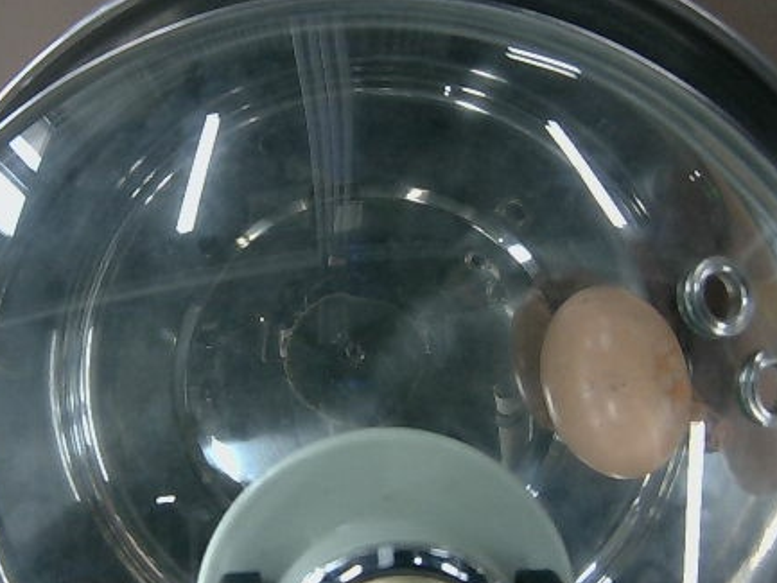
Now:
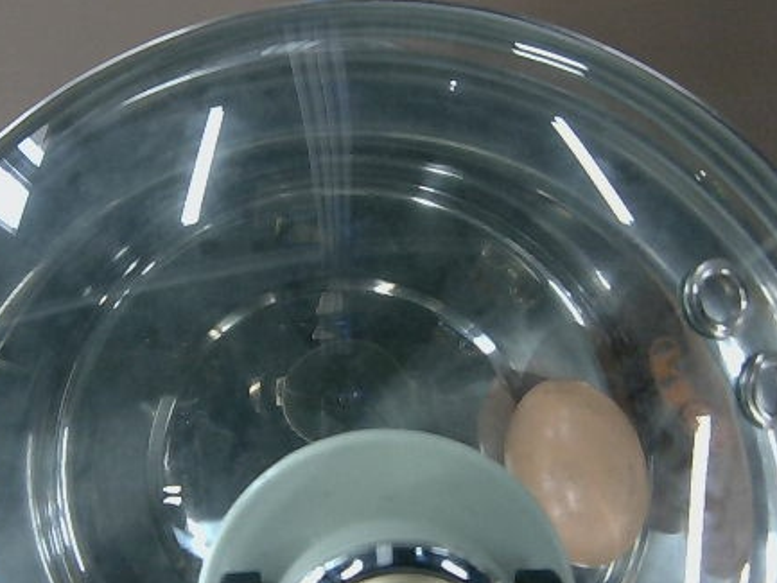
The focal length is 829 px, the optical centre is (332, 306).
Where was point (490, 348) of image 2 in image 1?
[526, 257]
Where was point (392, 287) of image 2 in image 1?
[418, 194]
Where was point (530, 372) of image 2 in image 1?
[569, 279]
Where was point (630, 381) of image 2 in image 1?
[674, 286]
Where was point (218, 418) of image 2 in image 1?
[242, 332]
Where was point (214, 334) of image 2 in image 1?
[238, 243]
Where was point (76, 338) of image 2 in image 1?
[98, 242]
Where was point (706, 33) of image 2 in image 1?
out of view
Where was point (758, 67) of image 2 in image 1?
out of view
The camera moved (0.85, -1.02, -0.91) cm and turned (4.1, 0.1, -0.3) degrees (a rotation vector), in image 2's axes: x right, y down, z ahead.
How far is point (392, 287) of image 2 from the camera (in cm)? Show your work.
Match in image 1: (418, 194)
Lens distortion: small
Corrected for the turn = (418, 194) rotated by (-4.1, -0.1, 0.3) degrees = (416, 254)
Shift in y = 254 - 287 = -33 px
Pixels from centre = 254 - 306 = -52 px
Depth = (focal length · move down - pixels from centre · move ahead) / shift = (829 · (-1.02) - (-52) · (-0.91)) / (-33) = (-845.58 - 47.32) / (-33) = -892.9 / (-33) = 27.1 cm
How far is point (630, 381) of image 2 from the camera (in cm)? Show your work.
Match in image 1: (674, 286)
Lens distortion: small
Corrected for the turn = (674, 286) rotated by (-4.1, -0.1, 0.3) degrees = (673, 347)
Shift in x = 673 - 630 = 43 px
Pixels from centre = 673 - 332 = 341 px
Depth = (focal length · move right - pixels from centre · move ahead) / shift = (829 · 0.85 - 341 · (-0.91)) / 43 = (704.65 - (-310.31)) / 43 = 1014.96 / 43 = 23.6 cm
